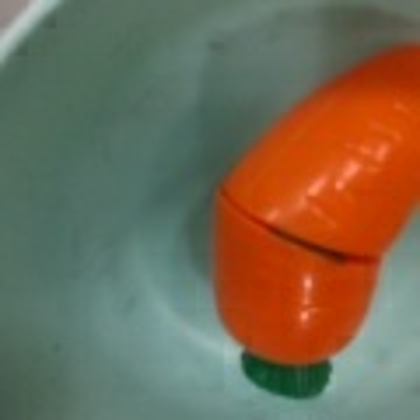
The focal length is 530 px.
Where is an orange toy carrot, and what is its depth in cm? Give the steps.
Position in the image: (306, 222)
Opposite edges: (236, 171), (390, 238)
Size in the image = √((390 - 236)² + (238 - 171)²) = 168 px
Actual size ≈ 3.0 cm
Distance = focal length · actual size / size in the image = 530 · 3.0 / 168 = 9.5 cm
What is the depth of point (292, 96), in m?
0.113
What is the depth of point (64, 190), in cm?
10.8
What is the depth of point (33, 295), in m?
0.108
